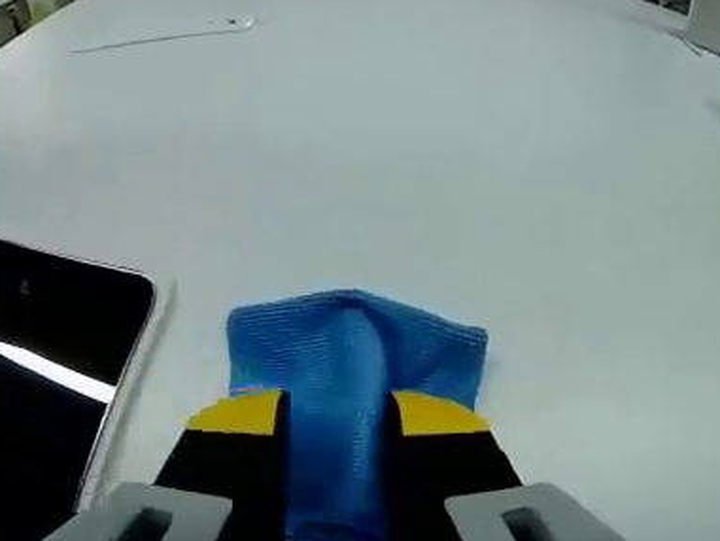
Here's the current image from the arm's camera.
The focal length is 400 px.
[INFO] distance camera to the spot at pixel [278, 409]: 3.8 inches
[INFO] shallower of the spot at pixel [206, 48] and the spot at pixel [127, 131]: The spot at pixel [127, 131]
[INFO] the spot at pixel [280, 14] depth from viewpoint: 16.3 inches
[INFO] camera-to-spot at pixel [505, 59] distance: 13.2 inches
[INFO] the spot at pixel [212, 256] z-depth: 7.1 inches
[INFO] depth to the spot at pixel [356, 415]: 4.3 inches
